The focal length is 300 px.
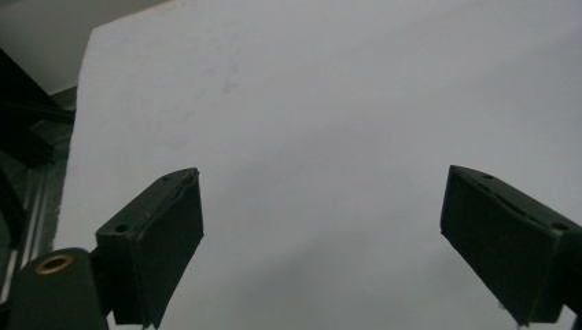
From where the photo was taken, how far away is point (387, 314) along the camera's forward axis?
0.117 metres

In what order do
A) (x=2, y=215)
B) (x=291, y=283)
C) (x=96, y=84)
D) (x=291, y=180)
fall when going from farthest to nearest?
(x=2, y=215) > (x=96, y=84) > (x=291, y=180) > (x=291, y=283)

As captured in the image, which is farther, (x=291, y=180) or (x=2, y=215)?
(x=2, y=215)

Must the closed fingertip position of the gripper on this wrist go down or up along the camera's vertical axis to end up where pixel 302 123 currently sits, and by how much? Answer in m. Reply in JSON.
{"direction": "up", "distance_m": 0.033}

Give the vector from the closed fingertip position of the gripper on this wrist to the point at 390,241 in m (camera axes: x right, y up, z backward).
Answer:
(0.035, -0.026, -0.019)

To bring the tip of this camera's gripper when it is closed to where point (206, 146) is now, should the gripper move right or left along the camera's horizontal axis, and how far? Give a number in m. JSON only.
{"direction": "left", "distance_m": 0.062}

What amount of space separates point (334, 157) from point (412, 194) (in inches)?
1.75

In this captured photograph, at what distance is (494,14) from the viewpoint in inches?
8.20

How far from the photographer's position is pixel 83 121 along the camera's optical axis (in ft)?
0.732

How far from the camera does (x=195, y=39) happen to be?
26.2 centimetres

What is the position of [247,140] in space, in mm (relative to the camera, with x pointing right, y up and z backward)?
(-26, 15, -182)

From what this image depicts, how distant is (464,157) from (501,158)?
0.054 feet

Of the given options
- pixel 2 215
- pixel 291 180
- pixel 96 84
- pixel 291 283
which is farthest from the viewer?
pixel 2 215

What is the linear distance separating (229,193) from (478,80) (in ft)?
0.523

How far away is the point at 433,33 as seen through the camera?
208mm

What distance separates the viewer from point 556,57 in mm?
176

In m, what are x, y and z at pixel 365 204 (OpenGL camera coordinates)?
(0.036, -0.019, -0.145)

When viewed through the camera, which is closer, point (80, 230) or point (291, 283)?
point (291, 283)

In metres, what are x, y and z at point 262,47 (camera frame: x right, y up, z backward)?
(-0.022, 0.093, -0.235)

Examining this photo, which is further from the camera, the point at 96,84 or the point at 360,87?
the point at 96,84

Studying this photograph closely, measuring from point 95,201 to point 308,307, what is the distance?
0.456 ft

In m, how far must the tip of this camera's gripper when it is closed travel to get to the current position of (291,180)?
0.047

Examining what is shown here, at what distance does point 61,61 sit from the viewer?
1.005 metres

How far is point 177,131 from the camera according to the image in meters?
0.197

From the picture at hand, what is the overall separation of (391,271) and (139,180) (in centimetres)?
14.8

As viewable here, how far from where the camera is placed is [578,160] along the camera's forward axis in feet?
0.452

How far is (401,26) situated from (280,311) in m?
0.207
